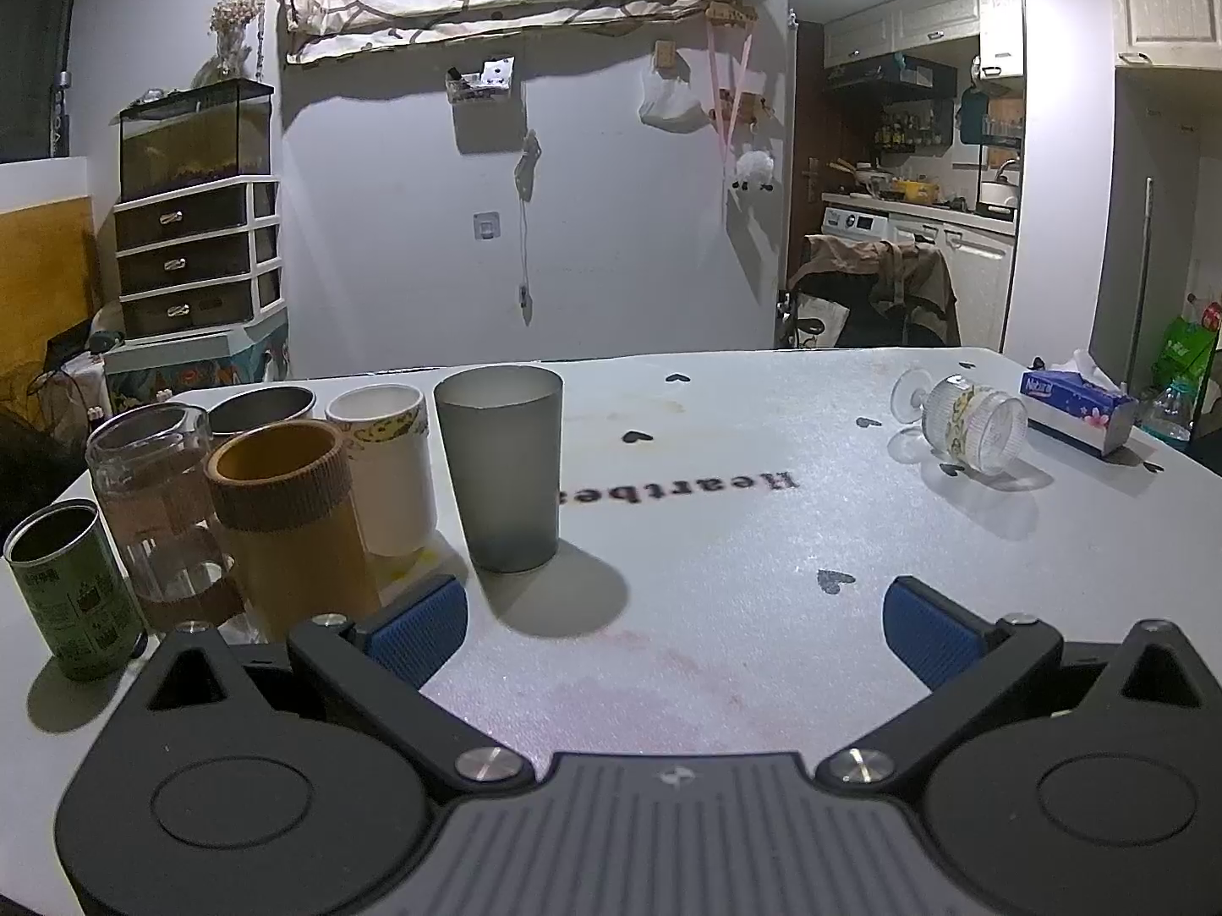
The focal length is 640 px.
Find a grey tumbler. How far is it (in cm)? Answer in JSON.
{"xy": [500, 417], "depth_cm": 33.4}
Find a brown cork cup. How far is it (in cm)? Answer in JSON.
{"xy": [279, 482], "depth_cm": 22.5}
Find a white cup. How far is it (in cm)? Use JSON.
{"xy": [382, 421], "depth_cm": 33.6}
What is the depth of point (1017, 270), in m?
1.952
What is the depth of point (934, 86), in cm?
265.8
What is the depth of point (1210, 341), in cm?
145.3
